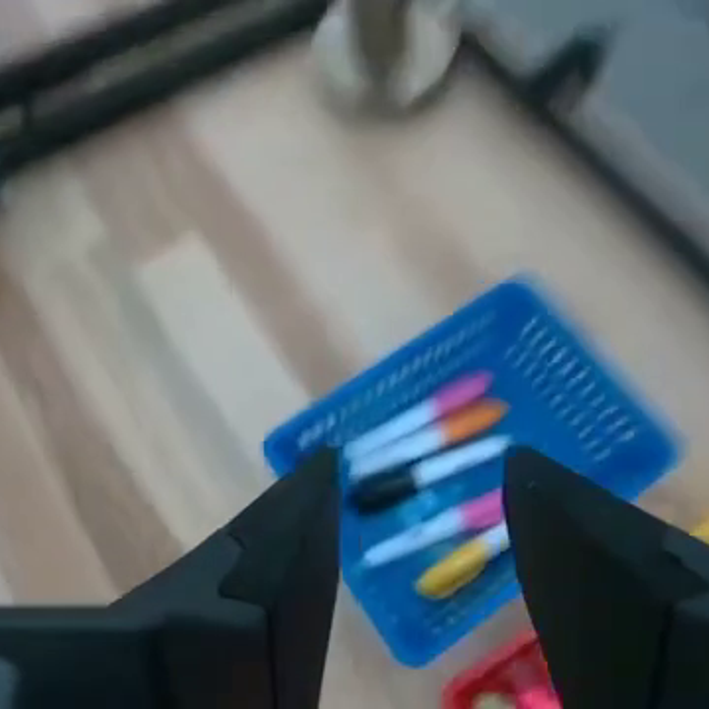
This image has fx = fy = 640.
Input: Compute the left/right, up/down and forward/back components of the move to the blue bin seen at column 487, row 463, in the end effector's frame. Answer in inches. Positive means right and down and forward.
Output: (+2.1, +4.3, +7.6)
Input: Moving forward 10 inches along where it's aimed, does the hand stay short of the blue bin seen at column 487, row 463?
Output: Nope.
